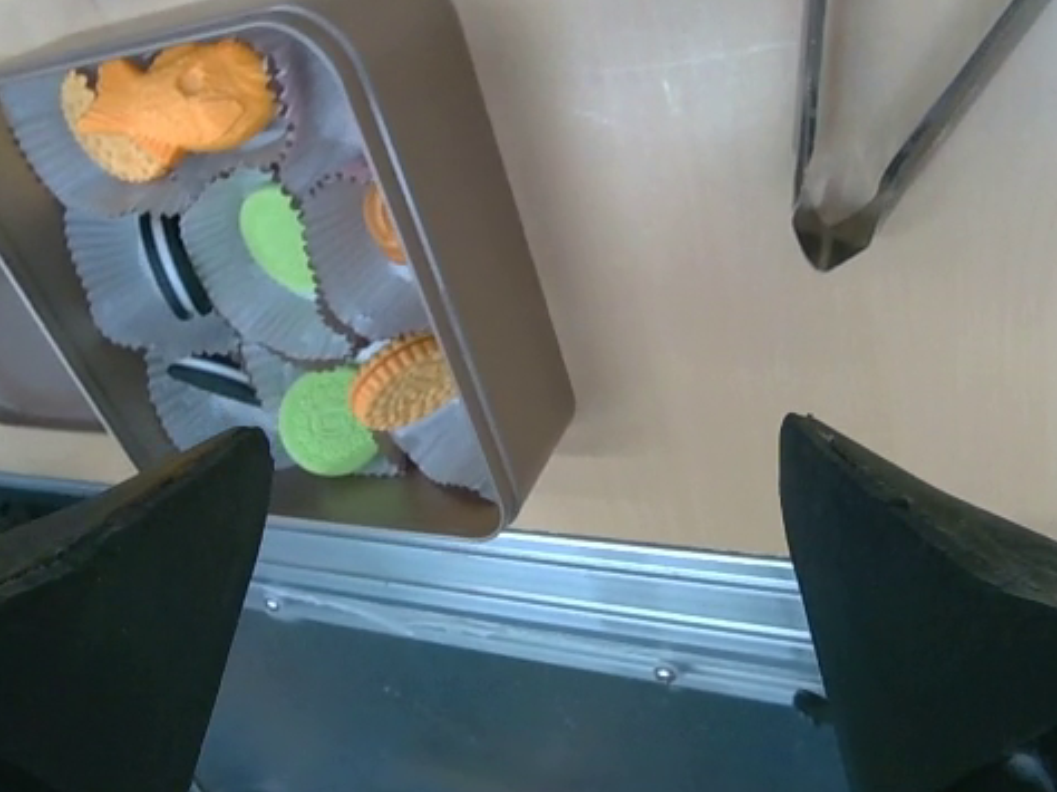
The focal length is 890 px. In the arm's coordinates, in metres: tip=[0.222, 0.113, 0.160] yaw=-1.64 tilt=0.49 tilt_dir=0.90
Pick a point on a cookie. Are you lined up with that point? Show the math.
Cookie: pixel (402, 384)
Going straight down, the gripper lands at: (724, 147)
Error right in the image ≈ -0.095 m
Error up in the image ≈ -0.089 m
Image right, in the arm's axes = (cos(yaw), sin(yaw)) = (cos(-1.64), sin(-1.64)) = (-0.069, -0.998)
Image up, in the arm's axes = (-sin(yaw), cos(yaw)) = (0.998, -0.069)
Move = error right × image right + error up × image up = -0.095 × (-0.069, -0.998) + (-0.089) × (0.998, -0.069) = (-0.082, 0.101) m
Target = tip + move = (0.222, 0.113) + (-0.082, 0.101) = (0.140, 0.214) m
Length of the move = √((-0.082)² + 0.101²) = 0.130 m
Lined up (within 0.02 m)? 0.130 ≥ 0.02, so no
